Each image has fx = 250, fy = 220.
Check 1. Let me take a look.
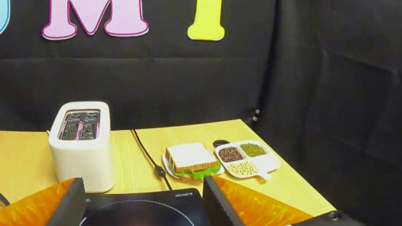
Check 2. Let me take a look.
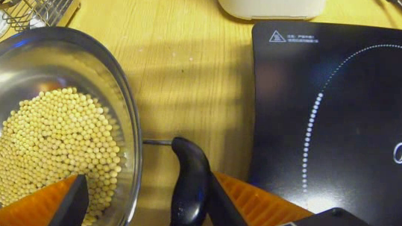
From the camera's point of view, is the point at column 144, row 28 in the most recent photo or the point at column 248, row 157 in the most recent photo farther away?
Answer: the point at column 144, row 28 in the most recent photo
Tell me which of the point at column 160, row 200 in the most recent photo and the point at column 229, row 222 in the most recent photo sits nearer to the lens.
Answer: the point at column 229, row 222 in the most recent photo
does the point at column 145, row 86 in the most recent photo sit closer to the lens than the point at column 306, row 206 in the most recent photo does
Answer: no
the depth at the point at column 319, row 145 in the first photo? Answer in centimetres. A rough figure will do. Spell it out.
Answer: ninety-five centimetres
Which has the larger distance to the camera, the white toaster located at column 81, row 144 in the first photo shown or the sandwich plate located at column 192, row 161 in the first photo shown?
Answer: the sandwich plate
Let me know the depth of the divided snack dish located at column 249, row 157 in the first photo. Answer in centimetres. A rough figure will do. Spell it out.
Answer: sixty-six centimetres
